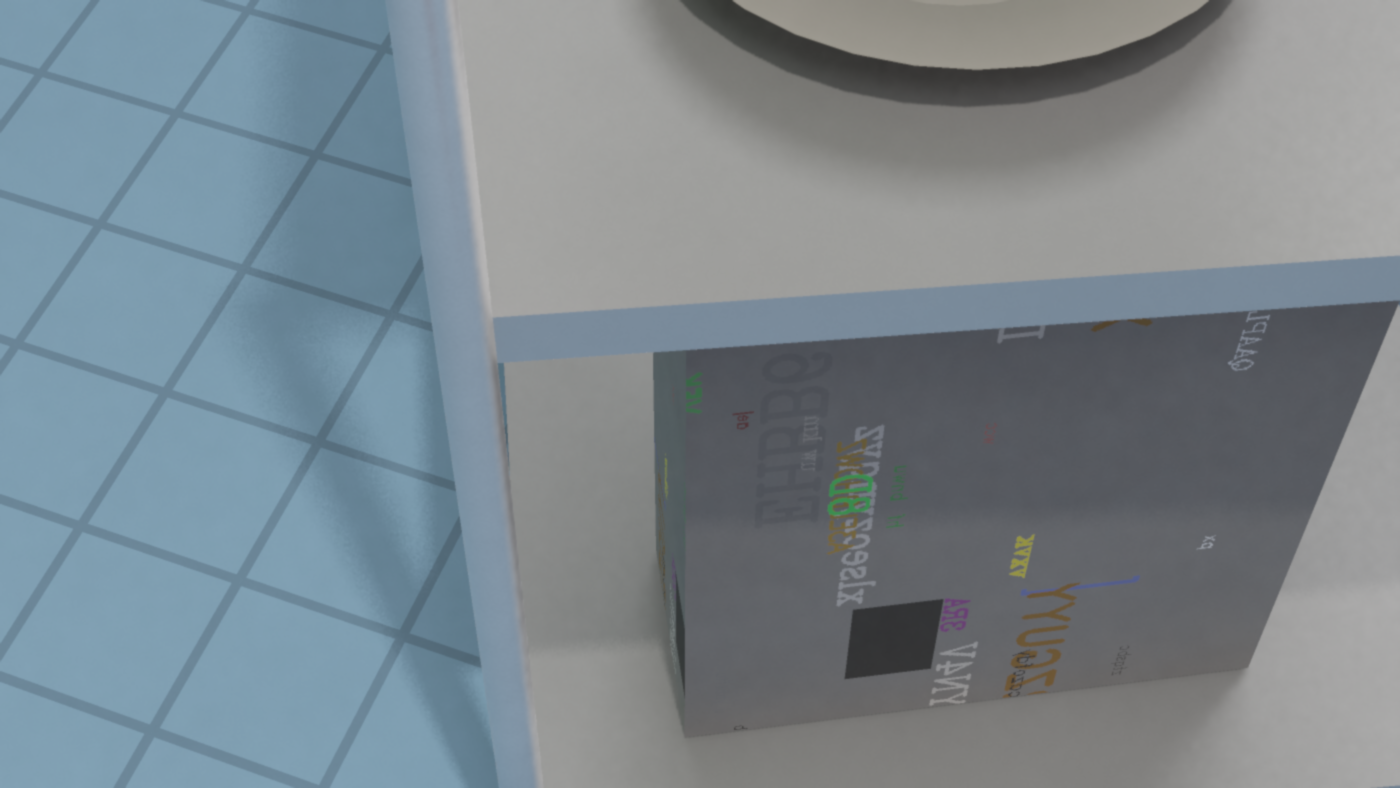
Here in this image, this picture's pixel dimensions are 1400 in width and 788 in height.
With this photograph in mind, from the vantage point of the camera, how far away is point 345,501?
72.9 centimetres

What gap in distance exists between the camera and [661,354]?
588 mm

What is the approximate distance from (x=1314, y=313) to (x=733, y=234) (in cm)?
15.9

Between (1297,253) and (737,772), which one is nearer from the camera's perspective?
(1297,253)

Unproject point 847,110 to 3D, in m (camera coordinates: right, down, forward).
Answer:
(0.031, -0.059, 0.474)

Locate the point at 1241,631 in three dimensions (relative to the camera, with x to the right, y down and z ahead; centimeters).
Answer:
(15.6, 6.8, 65.9)

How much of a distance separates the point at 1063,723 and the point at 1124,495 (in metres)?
0.106

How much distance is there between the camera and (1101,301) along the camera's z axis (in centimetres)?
45.6

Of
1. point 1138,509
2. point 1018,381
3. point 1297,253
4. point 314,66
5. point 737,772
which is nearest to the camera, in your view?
point 1297,253

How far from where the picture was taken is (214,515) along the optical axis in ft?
2.379

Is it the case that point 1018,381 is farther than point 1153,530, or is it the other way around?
point 1153,530

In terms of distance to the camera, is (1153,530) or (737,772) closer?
(1153,530)

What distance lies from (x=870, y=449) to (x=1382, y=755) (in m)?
0.211

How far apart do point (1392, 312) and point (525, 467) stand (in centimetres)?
28.6

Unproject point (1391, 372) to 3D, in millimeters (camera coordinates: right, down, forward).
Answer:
(225, -7, 743)

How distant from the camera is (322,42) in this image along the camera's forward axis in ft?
2.779

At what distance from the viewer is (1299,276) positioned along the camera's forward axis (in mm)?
455

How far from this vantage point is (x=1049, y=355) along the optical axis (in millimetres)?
533

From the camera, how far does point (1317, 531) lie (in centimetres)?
70.7

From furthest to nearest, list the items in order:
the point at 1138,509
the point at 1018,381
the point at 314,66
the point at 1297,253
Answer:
the point at 314,66 → the point at 1138,509 → the point at 1018,381 → the point at 1297,253

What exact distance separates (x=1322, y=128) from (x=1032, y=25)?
0.064 meters

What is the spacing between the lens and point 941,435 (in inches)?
21.80

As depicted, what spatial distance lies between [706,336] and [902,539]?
0.155 metres
